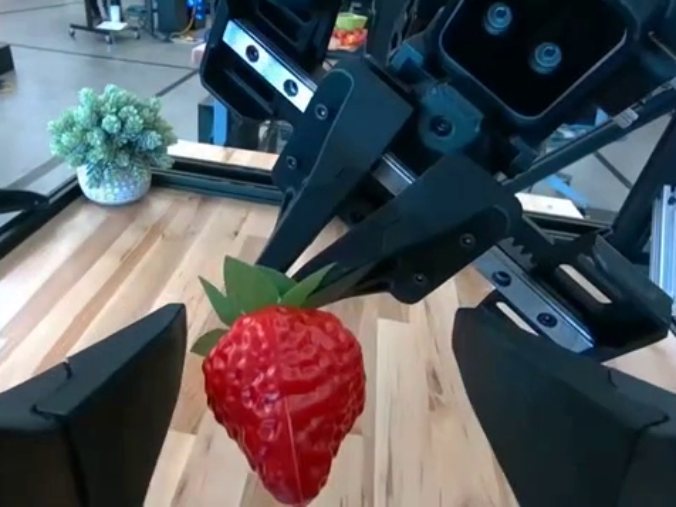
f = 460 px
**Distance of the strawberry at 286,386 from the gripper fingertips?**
3 centimeters

